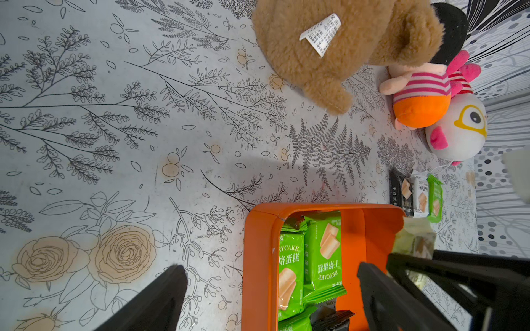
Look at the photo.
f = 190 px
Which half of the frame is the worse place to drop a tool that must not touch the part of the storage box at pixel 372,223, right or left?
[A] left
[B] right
[B]
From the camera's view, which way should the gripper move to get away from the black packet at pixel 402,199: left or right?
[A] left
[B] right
[A]
